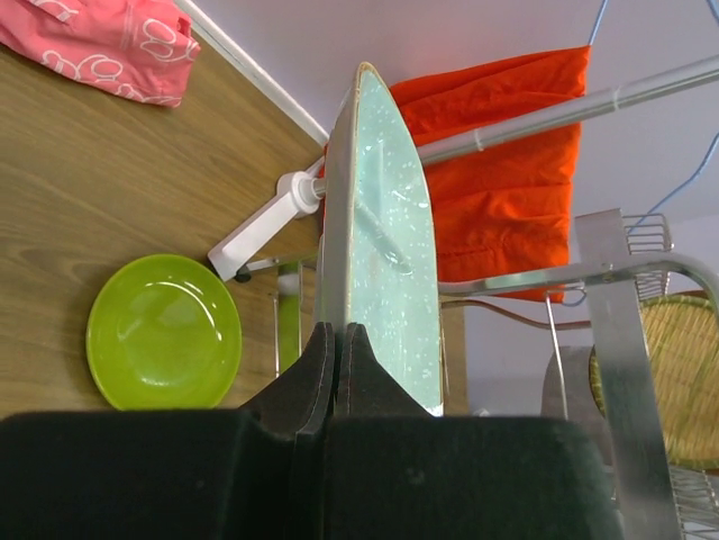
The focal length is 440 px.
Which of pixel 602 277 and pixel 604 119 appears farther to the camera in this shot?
pixel 604 119

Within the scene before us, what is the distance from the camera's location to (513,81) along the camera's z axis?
471mm

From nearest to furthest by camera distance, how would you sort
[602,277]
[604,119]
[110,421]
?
[110,421]
[602,277]
[604,119]

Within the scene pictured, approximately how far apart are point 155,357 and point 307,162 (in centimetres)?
35.7

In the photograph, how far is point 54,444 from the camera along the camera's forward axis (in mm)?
32

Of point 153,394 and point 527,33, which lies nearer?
point 153,394

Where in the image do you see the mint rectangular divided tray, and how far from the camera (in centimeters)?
(382, 248), 21.5 centimeters

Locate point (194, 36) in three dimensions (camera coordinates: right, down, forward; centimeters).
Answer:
(-19.0, -27.0, 49.4)

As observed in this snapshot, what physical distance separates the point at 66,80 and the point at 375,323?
1.164ft

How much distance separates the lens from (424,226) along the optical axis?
250 mm

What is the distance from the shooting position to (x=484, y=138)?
17.61 inches

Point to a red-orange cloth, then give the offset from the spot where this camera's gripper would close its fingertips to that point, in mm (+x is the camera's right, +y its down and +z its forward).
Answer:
(494, 169), offset (151, -134, 330)

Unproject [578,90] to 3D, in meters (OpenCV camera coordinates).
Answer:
(0.219, -0.187, 0.442)

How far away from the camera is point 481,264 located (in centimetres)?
50.2

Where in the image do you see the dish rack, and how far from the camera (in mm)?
(618,338), 288 mm

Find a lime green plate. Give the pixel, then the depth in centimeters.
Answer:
(163, 332), 39.5 centimeters

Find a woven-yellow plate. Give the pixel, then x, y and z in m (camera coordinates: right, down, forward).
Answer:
(674, 383), at (0.340, 0.117, 0.474)

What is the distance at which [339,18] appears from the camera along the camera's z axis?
0.518 metres

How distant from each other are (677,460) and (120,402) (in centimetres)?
55.3

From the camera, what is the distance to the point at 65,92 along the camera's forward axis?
0.362m

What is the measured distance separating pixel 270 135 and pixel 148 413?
58.5 centimetres

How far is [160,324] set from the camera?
39.3cm
